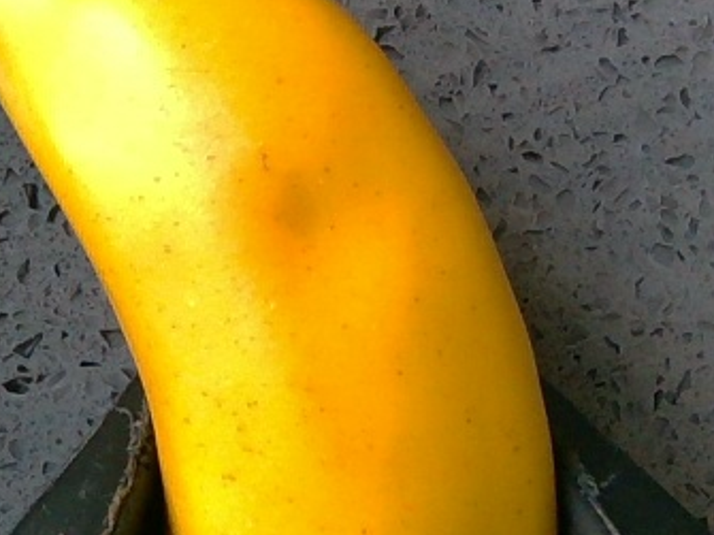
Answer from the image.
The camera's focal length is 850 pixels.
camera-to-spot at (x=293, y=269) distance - 2.8 in.
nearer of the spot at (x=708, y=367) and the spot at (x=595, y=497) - The spot at (x=595, y=497).
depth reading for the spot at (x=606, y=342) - 4.6 in.
